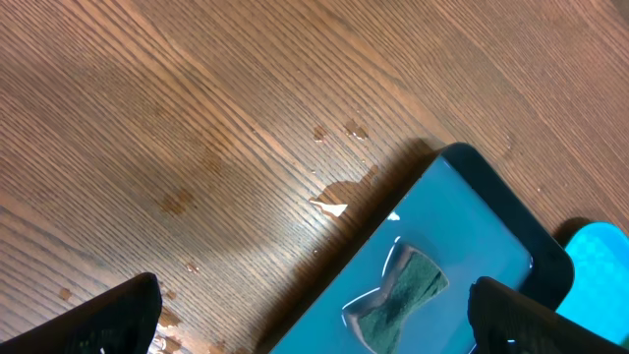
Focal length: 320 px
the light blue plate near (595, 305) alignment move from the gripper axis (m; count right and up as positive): 0.309, -0.208
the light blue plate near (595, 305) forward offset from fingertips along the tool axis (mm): 182
